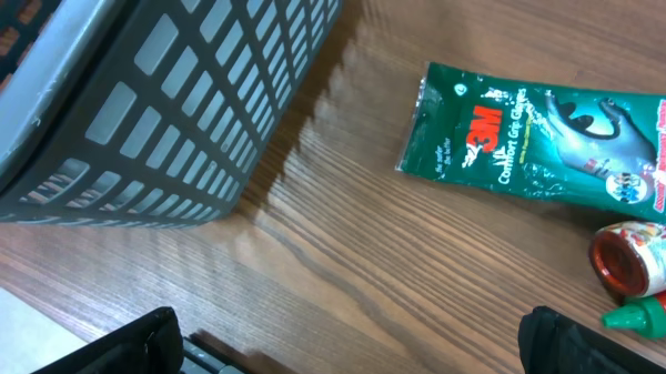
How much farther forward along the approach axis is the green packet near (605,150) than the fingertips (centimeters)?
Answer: Estimated 25.7cm.
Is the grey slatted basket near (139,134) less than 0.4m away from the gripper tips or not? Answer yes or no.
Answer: yes
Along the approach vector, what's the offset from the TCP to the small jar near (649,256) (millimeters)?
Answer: 176mm along the approach axis.
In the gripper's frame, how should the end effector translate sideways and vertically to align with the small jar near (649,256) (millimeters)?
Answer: It's 246mm to the right and 101mm down.
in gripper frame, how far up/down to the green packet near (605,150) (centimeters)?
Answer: Shift 3.5cm down.
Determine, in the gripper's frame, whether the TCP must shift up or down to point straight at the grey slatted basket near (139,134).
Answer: Move the gripper up.
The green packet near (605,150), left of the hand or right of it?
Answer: From what I can see, right.
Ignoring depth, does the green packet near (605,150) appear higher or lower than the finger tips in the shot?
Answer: The green packet near (605,150) is higher in the shot.
